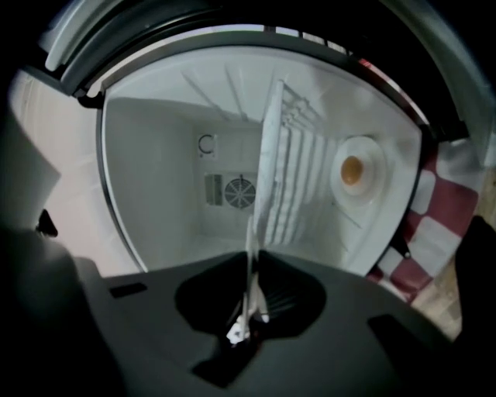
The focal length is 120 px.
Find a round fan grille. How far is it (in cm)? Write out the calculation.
Position in the image: (240, 192)
Edges: (229, 204), (250, 183)
Size in the image = sqrt((250 - 229)**2 + (204 - 183)**2) = 30 px
Actual size ~ 7.9 cm
Depth = focal length * actual size / size in the image = 120 * 7.9 / 30 = 31.6 cm
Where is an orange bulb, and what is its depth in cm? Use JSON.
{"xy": [353, 170], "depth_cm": 18.1}
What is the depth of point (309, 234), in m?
0.350
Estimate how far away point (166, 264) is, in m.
0.193
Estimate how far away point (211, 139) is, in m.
0.255
